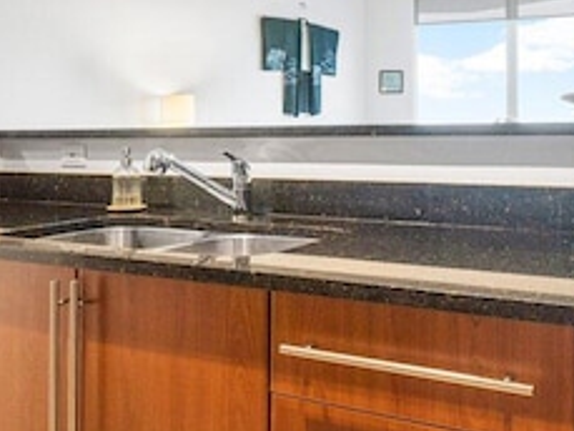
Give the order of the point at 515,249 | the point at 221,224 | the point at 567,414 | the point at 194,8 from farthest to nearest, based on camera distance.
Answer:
the point at 194,8
the point at 221,224
the point at 515,249
the point at 567,414

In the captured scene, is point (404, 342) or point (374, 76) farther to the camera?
point (374, 76)

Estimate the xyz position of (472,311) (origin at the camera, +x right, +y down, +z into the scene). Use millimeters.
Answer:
(262, 133, 1014)

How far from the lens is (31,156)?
8.40 feet

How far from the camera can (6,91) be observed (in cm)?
411

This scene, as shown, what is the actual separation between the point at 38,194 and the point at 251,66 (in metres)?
3.71

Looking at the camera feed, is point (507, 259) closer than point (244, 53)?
Yes

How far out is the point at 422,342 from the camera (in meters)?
1.08

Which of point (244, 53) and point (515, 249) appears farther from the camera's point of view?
point (244, 53)

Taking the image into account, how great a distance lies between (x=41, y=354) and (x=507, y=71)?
6.09 meters

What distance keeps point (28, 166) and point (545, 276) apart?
6.34 feet

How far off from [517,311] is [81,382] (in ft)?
2.95

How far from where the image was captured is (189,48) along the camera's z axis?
5.35m

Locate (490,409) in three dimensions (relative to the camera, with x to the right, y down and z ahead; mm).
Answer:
(289, 271, 1026)

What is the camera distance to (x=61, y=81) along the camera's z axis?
174 inches

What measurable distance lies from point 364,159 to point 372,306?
2.47 ft

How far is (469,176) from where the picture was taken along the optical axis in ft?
5.43

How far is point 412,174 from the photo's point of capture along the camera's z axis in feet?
5.71

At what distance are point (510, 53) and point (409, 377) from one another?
626 cm

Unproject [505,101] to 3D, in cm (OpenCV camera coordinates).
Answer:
(211, -110, 682)

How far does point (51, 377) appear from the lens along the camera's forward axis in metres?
1.52

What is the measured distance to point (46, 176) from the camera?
8.22ft

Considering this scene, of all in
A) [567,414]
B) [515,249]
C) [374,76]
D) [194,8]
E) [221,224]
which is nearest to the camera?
[567,414]
